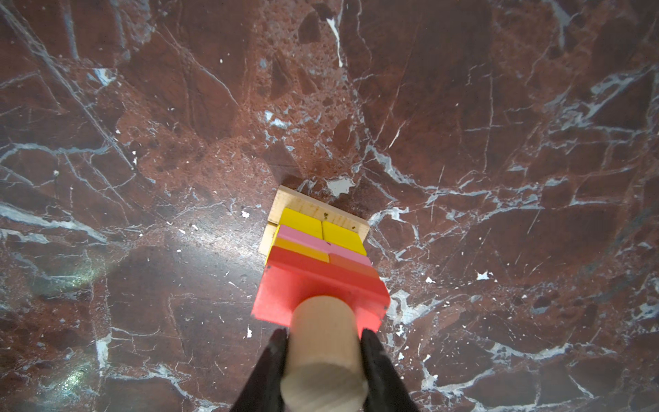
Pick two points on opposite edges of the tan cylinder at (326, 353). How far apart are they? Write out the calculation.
True size ~ 2.5 cm
Edge pixels: (287, 353), (360, 353)
Size in the image = 360 - 287 = 73 px
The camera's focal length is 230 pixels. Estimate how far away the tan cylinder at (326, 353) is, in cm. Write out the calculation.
Depth = focal length * true size / size in the image = 230 * 2.5 / 73 = 7.9 cm
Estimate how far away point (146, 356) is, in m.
0.227
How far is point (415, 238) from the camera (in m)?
0.200
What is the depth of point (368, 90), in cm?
16.3
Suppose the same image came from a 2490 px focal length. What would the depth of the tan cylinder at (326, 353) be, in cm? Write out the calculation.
Depth = focal length * true size / size in the image = 2490 * 2.5 / 73 = 85.3 cm
